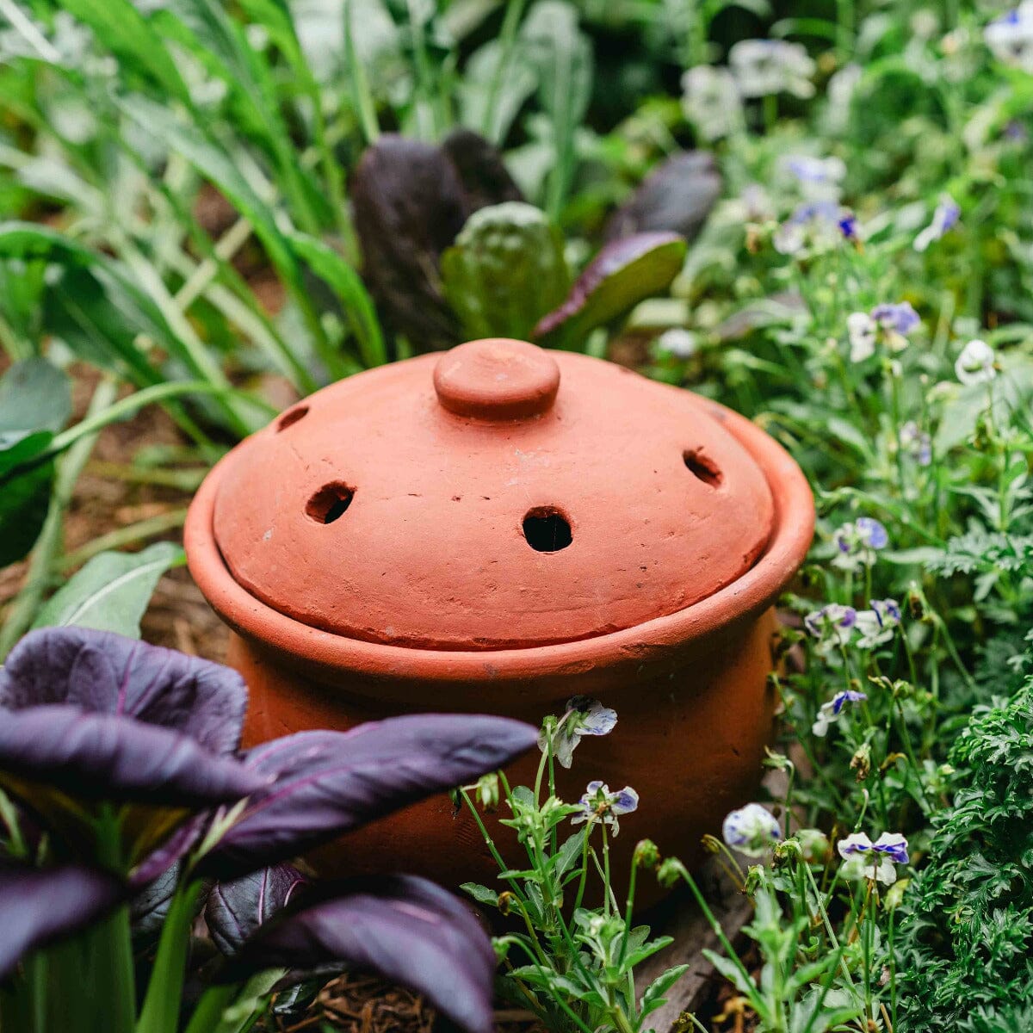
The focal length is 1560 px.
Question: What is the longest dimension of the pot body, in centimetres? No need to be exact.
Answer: ~24 centimeters.

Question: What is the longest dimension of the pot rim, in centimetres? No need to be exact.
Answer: ~25 centimeters.

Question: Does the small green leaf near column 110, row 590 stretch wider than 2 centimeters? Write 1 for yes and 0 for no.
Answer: 1

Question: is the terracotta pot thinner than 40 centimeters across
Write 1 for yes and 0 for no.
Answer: 1

